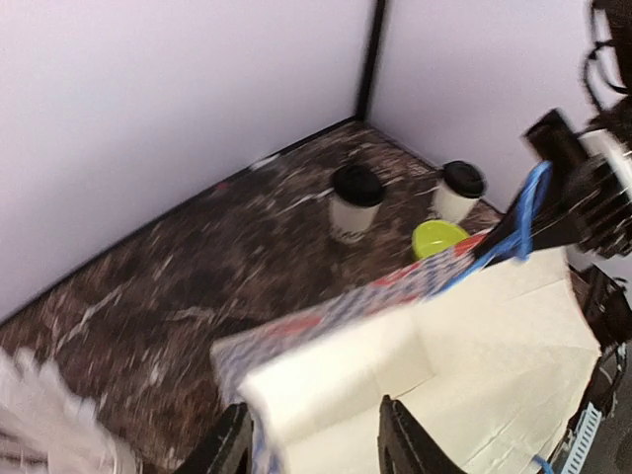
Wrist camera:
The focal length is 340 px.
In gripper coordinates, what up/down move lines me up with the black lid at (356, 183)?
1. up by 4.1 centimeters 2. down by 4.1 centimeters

2

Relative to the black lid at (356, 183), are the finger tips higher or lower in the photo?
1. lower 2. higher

1

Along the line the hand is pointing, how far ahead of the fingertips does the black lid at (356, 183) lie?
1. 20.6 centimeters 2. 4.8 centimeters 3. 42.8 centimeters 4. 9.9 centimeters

3

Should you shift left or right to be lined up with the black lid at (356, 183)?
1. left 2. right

2

